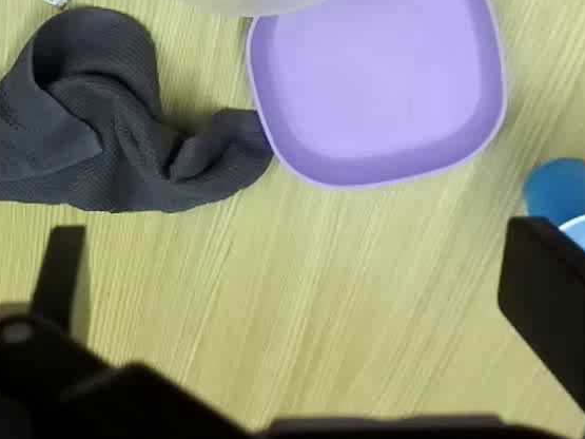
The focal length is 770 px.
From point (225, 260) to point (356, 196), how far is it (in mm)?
139

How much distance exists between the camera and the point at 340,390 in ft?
2.658

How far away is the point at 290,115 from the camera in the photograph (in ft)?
2.163

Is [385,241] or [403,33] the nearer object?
[403,33]

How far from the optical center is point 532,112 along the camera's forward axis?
2.135ft

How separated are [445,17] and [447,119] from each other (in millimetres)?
85

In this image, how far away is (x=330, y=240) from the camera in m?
0.722

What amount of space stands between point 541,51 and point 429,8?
0.091m

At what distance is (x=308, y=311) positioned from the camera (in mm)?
763

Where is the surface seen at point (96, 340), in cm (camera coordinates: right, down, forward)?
(-20.6, 12.8, 80.1)

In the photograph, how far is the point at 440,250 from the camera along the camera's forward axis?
0.720 m

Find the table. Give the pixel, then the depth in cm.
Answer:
(208, 302), 76.6 cm

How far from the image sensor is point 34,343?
0.110 metres

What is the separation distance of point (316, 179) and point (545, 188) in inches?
6.87

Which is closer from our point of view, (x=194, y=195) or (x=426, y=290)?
(x=194, y=195)

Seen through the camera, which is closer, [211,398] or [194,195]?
[194,195]

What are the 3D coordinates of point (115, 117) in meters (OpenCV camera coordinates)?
(-0.146, -0.084, 0.625)

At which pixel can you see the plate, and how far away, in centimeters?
[377,68], 63.4 centimeters

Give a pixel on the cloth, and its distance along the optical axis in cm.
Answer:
(102, 120), 62.9 cm

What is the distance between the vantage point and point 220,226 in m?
0.721
